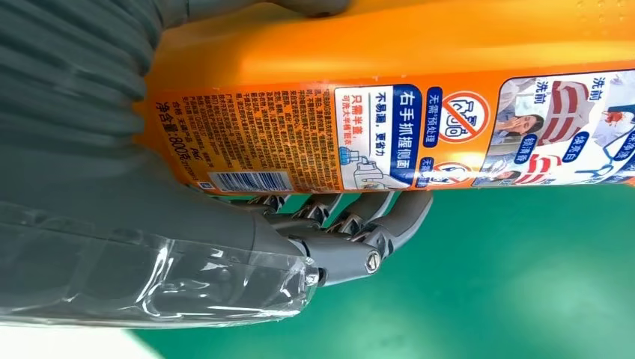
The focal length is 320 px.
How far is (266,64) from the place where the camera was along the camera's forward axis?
0.101 metres

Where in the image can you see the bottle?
[389, 98]
